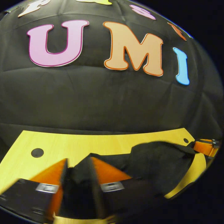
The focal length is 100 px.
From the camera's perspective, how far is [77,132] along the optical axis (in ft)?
1.530

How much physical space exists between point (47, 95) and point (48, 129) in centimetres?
22.0

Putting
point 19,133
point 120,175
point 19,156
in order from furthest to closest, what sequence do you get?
point 19,133 → point 19,156 → point 120,175

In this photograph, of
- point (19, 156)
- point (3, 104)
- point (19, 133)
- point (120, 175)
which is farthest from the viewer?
point (19, 133)

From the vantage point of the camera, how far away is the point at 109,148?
39.0 cm

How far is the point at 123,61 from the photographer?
1.229ft

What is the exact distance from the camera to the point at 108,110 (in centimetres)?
48.0

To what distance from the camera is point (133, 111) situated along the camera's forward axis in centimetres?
51.6

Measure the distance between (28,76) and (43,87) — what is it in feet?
0.337

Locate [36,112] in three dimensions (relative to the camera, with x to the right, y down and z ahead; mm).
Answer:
(-362, -2, 374)

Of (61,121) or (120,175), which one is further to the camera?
(61,121)

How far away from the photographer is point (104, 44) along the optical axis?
32.6 cm

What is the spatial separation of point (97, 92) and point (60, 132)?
0.303 metres

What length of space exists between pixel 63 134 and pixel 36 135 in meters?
0.140

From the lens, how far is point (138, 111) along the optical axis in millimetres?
523

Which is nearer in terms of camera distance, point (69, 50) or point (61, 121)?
point (69, 50)

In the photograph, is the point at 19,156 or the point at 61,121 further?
the point at 61,121

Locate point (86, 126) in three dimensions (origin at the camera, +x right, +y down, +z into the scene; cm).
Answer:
(-12.9, 8.4, 49.4)

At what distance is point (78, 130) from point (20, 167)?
34.9cm

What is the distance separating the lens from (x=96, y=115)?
0.475 metres

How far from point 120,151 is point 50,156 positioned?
28.2 centimetres

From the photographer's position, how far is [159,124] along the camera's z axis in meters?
0.612

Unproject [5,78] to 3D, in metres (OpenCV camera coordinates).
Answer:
(-0.499, -0.207, 0.242)
